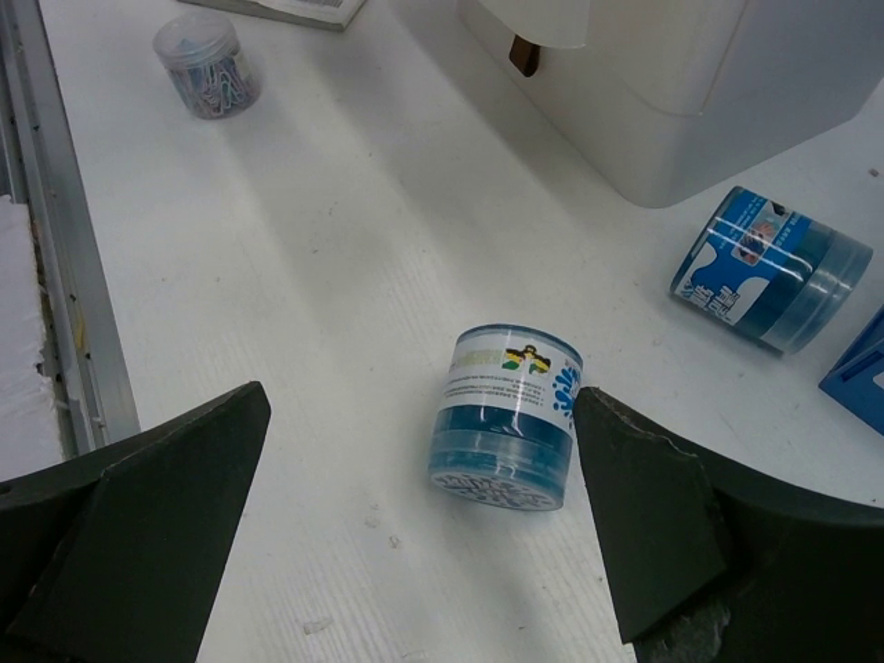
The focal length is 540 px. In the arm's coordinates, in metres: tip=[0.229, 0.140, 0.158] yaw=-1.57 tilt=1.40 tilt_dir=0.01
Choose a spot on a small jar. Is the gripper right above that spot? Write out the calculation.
Small jar: pixel (198, 49)
Going straight down, the gripper lands at: (446, 509)
Offset right in the image ≈ -0.178 m
Offset up in the image ≈ 0.314 m
Image right, in the arm's axes = (cos(yaw), sin(yaw)) = (cos(-1.57), sin(-1.57)) = (0.001, -1.000)
Image up, in the arm's axes = (-sin(yaw), cos(yaw)) = (1.000, 0.001)
Move = offset right × image right + offset up × image up = -0.178 × (0.001, -1.000) + 0.314 × (1.000, 0.001) = (0.314, 0.178) m
Target = tip + move = (0.229, 0.140) + (0.314, 0.178) = (0.543, 0.318) m
Distance to move = √(0.314² + 0.178²) = 0.361 m
Lined up (within 0.02 m)? 0.361 ≥ 0.02, so no
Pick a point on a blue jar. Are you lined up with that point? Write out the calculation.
Blue jar: pixel (768, 270)
Going straight down, the gripper lands at: (446, 509)
Offset right in the image ≈ 0.158 m
Offset up in the image ≈ 0.098 m
Image right, in the arm's axes = (cos(yaw), sin(yaw)) = (cos(-1.57), sin(-1.57)) = (0.001, -1.000)
Image up, in the arm's axes = (-sin(yaw), cos(yaw)) = (1.000, 0.001)
Move = offset right × image right + offset up × image up = 0.158 × (0.001, -1.000) + 0.098 × (1.000, 0.001) = (0.098, -0.158) m
Target = tip + move = (0.229, 0.140) + (0.098, -0.158) = (0.327, -0.018) m
Distance to move = √(0.098² + (-0.158)²) = 0.186 m
Lined up (within 0.02 m)? 0.186 ≥ 0.02, so no
